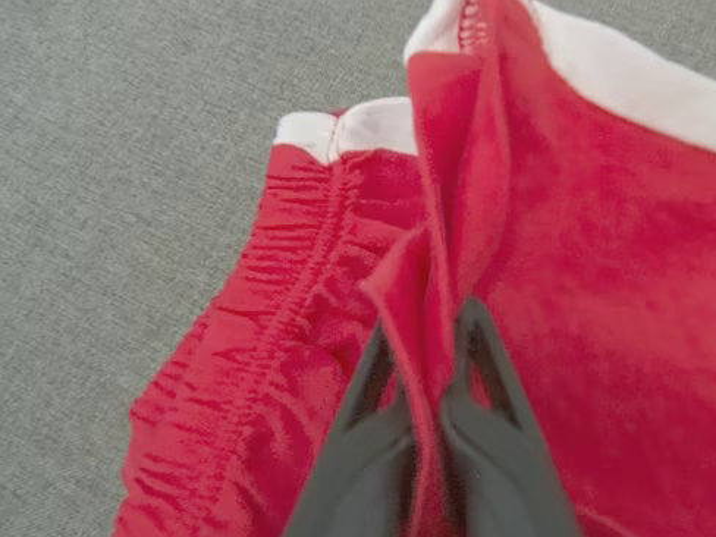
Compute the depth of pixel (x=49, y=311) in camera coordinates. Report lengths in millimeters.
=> About 198 mm
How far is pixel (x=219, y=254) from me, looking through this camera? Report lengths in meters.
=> About 0.191 m
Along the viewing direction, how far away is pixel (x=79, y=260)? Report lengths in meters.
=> About 0.201 m
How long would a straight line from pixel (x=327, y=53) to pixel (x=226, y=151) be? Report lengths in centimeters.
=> About 4.1 cm
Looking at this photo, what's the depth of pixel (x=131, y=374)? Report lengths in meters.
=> About 0.184 m
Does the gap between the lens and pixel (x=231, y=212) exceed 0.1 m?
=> Yes
